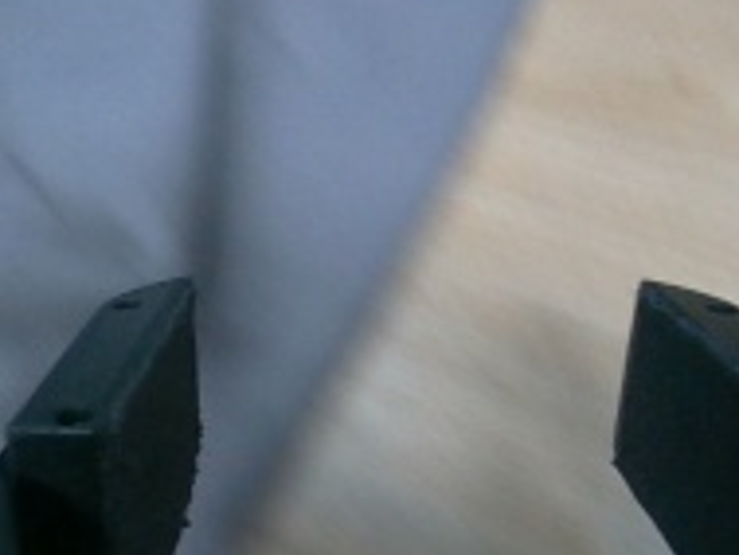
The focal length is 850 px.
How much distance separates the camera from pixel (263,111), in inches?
Maybe 6.1 inches.

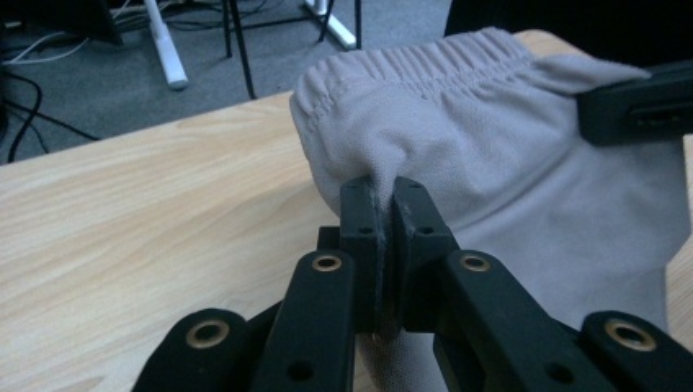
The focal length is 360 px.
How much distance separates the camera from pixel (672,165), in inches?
Maybe 5.7 inches.

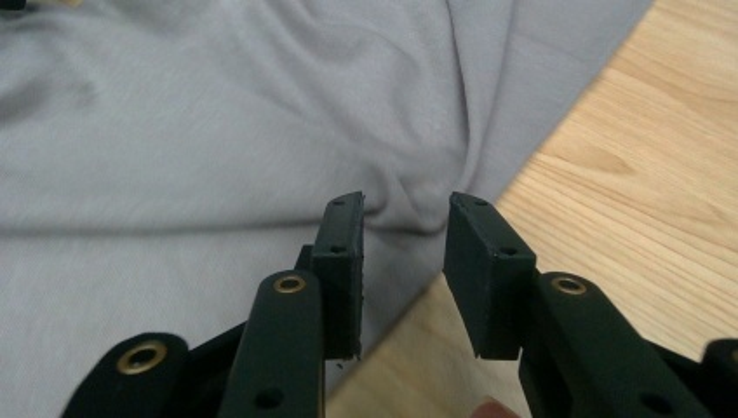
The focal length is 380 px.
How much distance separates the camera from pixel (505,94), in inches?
Maybe 6.3 inches.

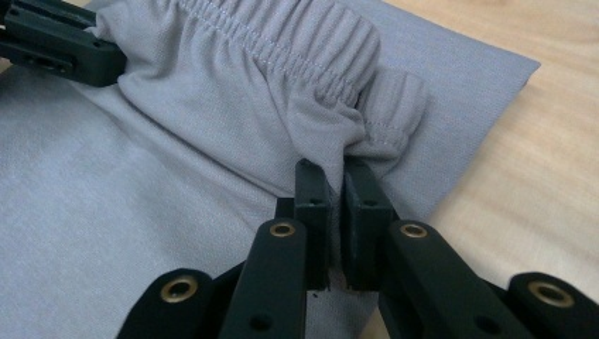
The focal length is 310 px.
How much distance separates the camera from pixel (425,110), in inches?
Maybe 4.2 inches.

